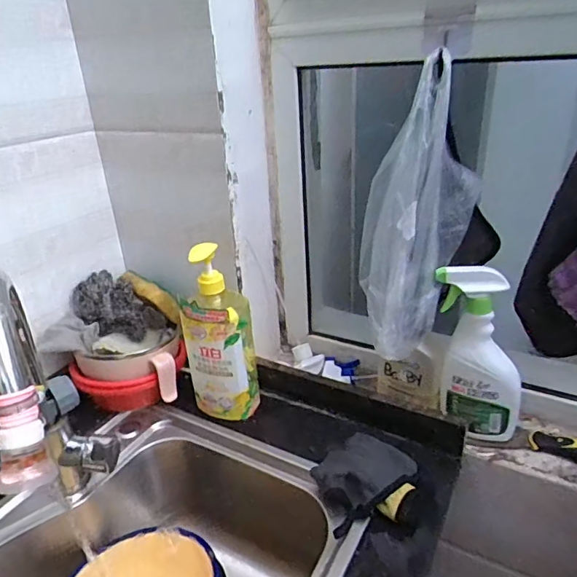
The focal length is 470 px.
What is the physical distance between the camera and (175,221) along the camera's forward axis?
0.744m

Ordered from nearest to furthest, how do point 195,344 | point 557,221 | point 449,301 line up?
point 557,221 < point 449,301 < point 195,344

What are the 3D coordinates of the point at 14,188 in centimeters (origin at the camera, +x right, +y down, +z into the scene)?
(-38.3, -14.0, 66.4)

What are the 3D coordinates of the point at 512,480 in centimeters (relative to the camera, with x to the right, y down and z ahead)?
(29.8, 25.5, 63.1)

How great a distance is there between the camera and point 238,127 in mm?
653

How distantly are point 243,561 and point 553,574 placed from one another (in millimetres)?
430

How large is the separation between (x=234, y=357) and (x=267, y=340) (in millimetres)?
192

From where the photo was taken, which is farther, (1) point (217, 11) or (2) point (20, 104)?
(2) point (20, 104)

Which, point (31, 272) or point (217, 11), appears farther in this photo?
point (31, 272)

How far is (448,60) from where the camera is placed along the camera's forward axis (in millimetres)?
536

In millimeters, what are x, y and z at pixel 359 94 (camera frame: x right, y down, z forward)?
(177, -484, 1183)

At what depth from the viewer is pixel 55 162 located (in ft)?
2.318

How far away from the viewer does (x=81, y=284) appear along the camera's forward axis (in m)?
0.757

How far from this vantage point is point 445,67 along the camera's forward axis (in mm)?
537

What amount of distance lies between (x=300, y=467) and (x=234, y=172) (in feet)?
1.347

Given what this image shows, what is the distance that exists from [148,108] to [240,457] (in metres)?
0.512

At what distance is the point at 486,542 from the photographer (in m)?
0.685

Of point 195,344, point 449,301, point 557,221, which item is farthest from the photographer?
point 195,344

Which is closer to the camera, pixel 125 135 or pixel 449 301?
pixel 449 301

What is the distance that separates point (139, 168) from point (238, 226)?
18.9cm

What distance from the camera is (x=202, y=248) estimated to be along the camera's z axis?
622mm

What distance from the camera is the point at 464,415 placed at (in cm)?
66.3

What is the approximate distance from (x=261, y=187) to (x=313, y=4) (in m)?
0.255
